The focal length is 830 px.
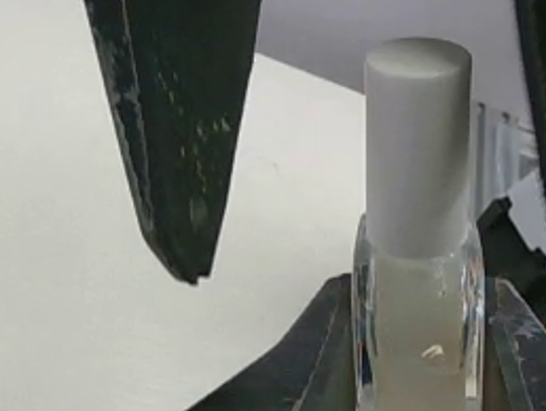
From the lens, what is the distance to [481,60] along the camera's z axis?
83.8 centimetres

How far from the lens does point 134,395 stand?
562 millimetres

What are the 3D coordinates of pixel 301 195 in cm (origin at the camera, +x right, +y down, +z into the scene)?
(2.6, -0.8, 72.0)

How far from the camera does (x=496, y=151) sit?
0.832 metres

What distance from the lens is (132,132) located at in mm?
123

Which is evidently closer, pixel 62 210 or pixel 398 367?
pixel 398 367

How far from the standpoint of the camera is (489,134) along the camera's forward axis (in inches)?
33.29

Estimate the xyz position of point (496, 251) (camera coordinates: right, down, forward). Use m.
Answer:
(0.156, 0.032, 0.566)

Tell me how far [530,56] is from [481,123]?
77.4 centimetres

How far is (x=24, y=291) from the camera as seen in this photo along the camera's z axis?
0.591m

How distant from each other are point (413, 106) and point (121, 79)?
0.137 ft

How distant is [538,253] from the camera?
53.9cm

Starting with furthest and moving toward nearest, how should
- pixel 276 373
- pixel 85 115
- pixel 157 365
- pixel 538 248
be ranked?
pixel 85 115 → pixel 157 365 → pixel 538 248 → pixel 276 373

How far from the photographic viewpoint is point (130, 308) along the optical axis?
1.979ft

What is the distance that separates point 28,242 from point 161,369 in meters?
0.132

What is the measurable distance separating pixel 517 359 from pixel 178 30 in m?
0.071

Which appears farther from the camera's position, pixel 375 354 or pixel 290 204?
pixel 290 204

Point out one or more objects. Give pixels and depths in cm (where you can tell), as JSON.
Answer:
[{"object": "small clear bottle", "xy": [420, 359]}, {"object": "white cap", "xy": [417, 147], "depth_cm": 12.0}]
